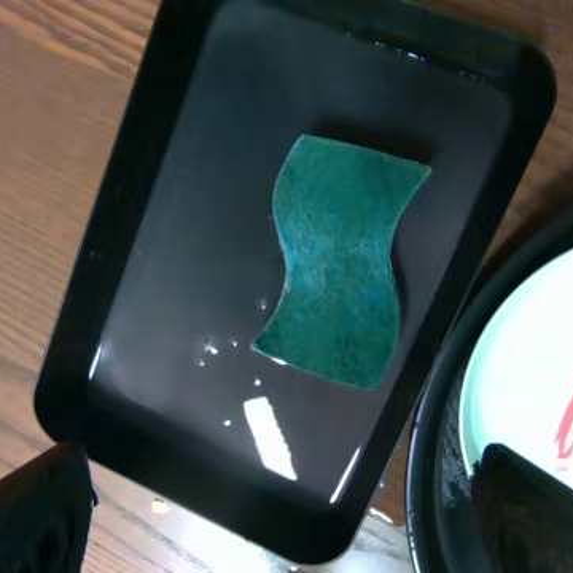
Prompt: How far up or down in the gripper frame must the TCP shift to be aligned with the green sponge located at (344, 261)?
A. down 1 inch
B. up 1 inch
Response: A

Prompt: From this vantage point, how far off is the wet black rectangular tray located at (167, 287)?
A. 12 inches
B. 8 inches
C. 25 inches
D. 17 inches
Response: A

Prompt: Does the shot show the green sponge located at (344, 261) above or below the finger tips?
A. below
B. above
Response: B

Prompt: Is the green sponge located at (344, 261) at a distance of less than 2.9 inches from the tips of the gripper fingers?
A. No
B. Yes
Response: A

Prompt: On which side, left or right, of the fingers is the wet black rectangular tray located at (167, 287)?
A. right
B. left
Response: B

